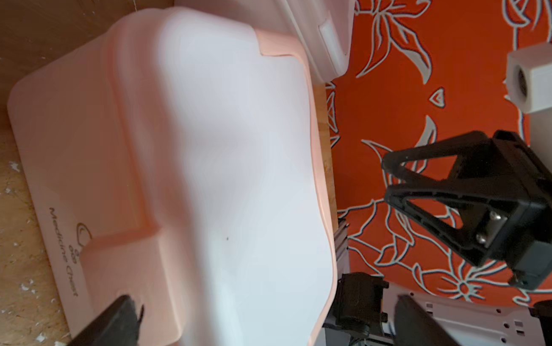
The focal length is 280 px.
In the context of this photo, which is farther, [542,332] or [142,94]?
[542,332]

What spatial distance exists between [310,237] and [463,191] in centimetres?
12.4

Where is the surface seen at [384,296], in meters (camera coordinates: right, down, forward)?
(0.180, 0.191, 0.500)

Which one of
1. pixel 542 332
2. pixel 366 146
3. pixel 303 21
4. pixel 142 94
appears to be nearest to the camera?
pixel 142 94

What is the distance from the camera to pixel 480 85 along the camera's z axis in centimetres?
63.9

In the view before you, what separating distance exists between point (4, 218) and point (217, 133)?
16.1 centimetres

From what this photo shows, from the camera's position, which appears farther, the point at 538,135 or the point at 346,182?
the point at 346,182

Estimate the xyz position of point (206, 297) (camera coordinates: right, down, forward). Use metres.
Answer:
(-0.030, 0.049, 0.126)

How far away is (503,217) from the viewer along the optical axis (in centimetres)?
20.6

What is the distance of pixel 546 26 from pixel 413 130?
1.016ft

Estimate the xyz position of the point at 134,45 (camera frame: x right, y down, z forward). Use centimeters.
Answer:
(-5.5, -4.7, 10.5)

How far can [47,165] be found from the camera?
162 millimetres

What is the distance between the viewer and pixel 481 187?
0.21 m

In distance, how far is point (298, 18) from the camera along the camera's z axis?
26.2 centimetres

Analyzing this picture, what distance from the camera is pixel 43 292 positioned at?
198 millimetres

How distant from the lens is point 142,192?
0.12 meters

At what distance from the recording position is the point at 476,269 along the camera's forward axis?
0.70 meters

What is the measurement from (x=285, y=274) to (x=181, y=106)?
10.6cm

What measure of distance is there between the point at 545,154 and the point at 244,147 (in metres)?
0.20

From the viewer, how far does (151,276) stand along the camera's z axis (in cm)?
12.2

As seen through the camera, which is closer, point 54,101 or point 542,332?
point 54,101

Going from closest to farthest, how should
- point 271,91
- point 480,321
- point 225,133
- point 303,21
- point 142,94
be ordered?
point 142,94 → point 225,133 → point 271,91 → point 303,21 → point 480,321

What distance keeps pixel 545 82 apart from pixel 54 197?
301mm
